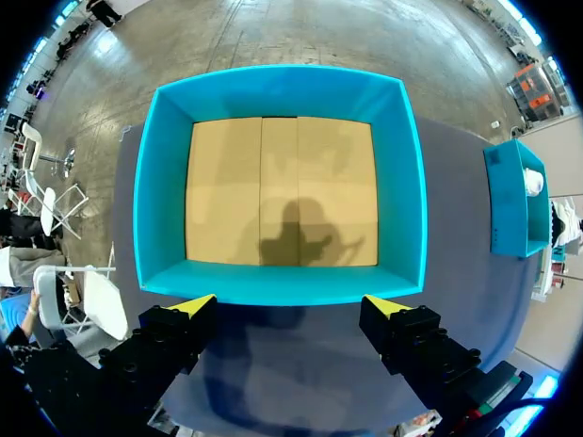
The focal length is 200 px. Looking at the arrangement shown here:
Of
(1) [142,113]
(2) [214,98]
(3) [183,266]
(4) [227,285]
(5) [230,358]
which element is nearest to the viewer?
(4) [227,285]

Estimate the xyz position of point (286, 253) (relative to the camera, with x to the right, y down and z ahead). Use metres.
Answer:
(-0.008, 0.060, 0.337)

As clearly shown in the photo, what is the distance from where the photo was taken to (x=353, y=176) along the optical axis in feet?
1.118

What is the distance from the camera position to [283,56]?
115.0cm

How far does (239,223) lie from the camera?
337mm

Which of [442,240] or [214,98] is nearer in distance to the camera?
[214,98]

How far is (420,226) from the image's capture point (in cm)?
20.8

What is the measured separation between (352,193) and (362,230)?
6.7 cm

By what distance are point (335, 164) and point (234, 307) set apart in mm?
323

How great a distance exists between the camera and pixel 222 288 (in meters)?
0.225

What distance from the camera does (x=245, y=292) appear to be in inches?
8.63

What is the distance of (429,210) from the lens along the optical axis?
0.348m

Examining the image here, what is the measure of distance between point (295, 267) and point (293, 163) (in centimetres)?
18.0

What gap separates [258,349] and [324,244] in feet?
0.830

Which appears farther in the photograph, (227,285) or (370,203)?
(370,203)

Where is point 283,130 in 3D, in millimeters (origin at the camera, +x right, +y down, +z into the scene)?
(-14, -161, 340)

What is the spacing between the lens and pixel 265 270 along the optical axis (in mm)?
307

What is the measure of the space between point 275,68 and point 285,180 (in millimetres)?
187

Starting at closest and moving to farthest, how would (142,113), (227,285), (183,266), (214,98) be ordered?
1. (227,285)
2. (214,98)
3. (183,266)
4. (142,113)

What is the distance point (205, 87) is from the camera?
232mm

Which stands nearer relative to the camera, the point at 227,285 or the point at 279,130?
the point at 227,285

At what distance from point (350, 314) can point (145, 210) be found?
0.389 meters

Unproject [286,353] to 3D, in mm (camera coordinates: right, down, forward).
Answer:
(-9, 273, 337)
